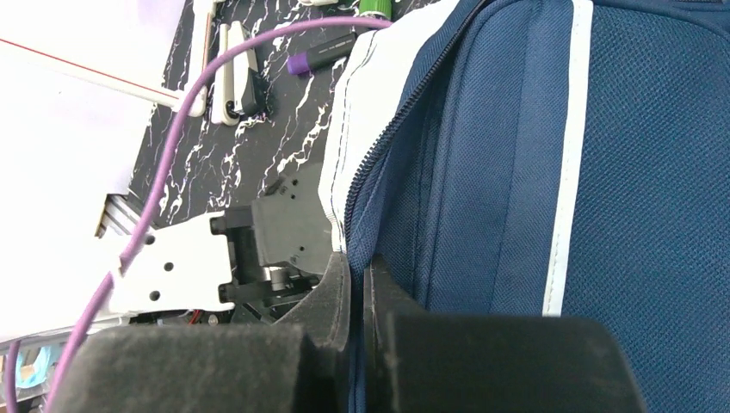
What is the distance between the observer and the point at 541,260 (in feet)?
0.441

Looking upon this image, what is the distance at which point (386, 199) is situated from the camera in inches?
5.36

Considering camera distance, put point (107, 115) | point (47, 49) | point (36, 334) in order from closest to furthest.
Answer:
point (36, 334)
point (47, 49)
point (107, 115)

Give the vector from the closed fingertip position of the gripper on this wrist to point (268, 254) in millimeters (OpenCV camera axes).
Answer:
(-39, 4, 31)

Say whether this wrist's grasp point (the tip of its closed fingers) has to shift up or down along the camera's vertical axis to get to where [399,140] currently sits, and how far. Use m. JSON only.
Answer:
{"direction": "up", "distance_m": 0.042}

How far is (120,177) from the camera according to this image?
0.729m

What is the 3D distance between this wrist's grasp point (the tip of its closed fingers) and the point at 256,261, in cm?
12.6

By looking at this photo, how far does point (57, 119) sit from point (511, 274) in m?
0.752

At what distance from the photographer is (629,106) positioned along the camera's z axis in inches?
5.34

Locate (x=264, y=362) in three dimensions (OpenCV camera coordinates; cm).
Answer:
(-0.9, 1.3, 3.1)

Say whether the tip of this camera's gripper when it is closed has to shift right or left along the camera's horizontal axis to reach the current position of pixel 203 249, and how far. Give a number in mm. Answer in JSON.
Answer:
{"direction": "left", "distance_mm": 99}

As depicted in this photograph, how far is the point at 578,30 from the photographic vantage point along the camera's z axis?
0.141m

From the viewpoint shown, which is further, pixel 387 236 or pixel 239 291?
pixel 239 291

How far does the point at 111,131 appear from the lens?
67.8 centimetres

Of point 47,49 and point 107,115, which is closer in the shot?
point 47,49

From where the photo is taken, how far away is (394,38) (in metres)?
0.145

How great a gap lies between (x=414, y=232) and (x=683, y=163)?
101mm

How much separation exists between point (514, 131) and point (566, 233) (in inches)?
1.67

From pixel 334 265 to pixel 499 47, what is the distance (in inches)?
4.02

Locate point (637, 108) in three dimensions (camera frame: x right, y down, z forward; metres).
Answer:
(0.100, -0.037, 0.135)

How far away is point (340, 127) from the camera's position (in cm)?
14.5

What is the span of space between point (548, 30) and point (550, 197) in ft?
0.216

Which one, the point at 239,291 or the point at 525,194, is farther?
the point at 239,291

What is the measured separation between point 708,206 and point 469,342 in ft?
0.499

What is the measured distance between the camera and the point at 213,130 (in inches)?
23.65

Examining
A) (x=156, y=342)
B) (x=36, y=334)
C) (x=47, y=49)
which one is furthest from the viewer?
(x=47, y=49)

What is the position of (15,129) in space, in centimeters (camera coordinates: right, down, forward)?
(-54.3, -12.6, 57.3)
